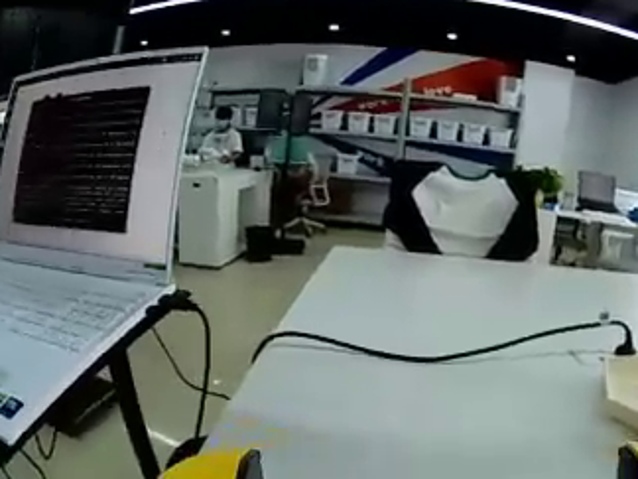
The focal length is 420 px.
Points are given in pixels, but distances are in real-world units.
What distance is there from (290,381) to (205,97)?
5.678m

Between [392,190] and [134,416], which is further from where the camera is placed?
[392,190]

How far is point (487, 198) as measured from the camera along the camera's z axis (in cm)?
116.5

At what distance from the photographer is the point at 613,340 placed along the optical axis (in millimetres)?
548

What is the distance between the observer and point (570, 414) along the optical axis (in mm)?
365

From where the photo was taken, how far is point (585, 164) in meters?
4.337

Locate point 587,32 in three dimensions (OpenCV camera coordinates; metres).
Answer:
(2.818, -2.467, 3.545)

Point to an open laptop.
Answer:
(48,245)

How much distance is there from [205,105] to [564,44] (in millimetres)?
4736

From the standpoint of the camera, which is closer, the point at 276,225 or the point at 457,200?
the point at 457,200

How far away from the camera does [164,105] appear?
40.3 centimetres

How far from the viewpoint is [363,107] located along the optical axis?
5021 millimetres

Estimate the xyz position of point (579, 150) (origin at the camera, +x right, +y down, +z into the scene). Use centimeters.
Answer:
(316.8, -118.7, 434.5)

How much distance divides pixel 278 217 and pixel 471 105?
2655 mm

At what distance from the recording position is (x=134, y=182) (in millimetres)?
405

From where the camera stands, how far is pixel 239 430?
36.9 centimetres

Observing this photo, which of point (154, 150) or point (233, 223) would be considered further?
point (233, 223)

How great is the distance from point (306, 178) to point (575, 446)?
174.63 inches
